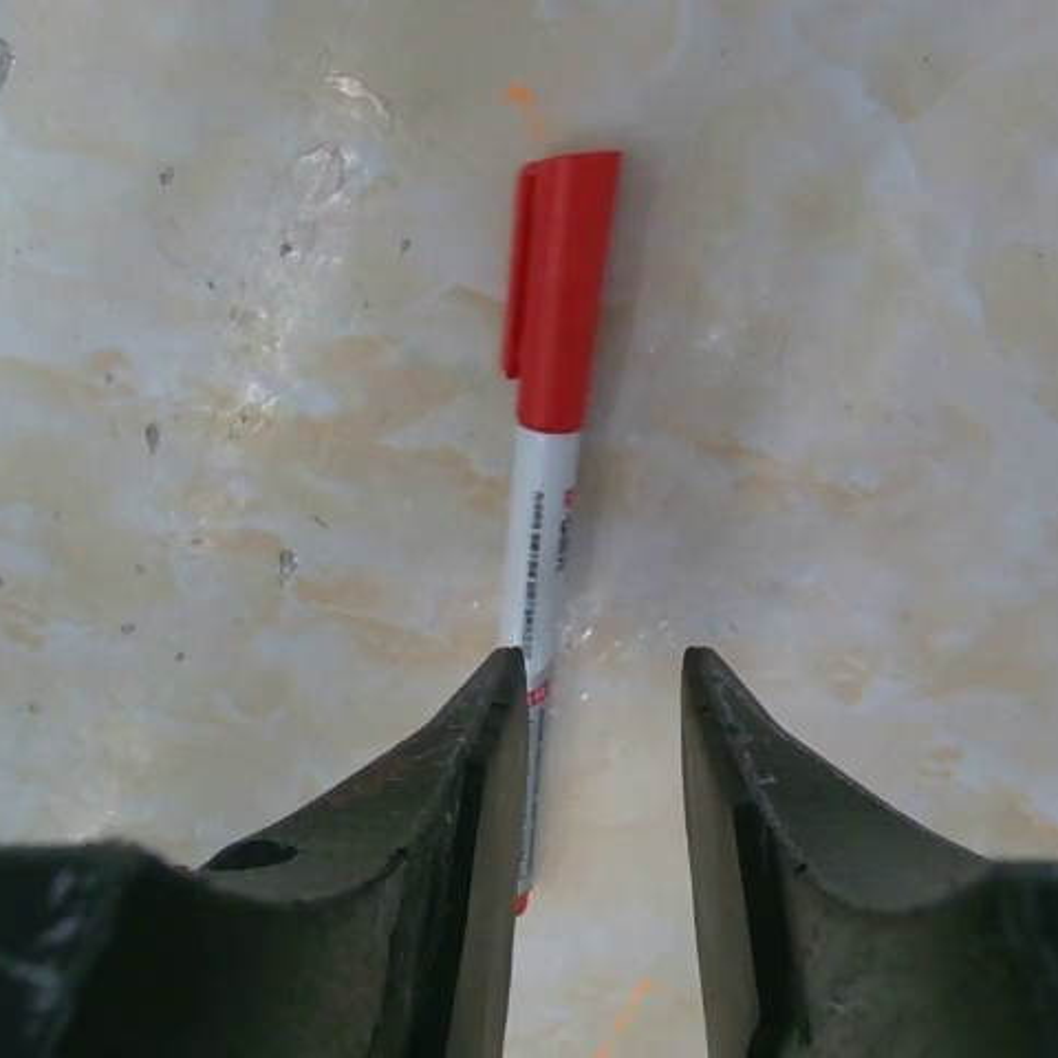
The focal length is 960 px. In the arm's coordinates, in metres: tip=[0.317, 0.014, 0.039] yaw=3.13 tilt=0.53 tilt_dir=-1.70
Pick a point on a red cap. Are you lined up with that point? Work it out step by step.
Red cap: pixel (565, 186)
Going straight down, the gripper lands at: (601, 604)
Offset right in the image: about -0.005 m
Offset up in the image: about 0.071 m
Image right, in the arm's axes = (cos(yaw), sin(yaw)) = (cos(3.13), sin(3.13)) = (-1.000, 0.012)
Image up, in the arm's axes = (-sin(yaw), cos(yaw)) = (-0.012, -1.000)
Move = offset right * image right + offset up * image up = -0.005 * (-1.000, 0.012) + 0.071 * (-0.012, -1.000) = (0.004, -0.071) m
New position = tip + move = (0.317, 0.014) + (0.004, -0.071) = (0.321, -0.057) m
Distance to move = sqrt(0.004^2 + (-0.071)^2) = 0.071 m
Lined up (within 0.02 m)? 0.071 >= 0.02, so no
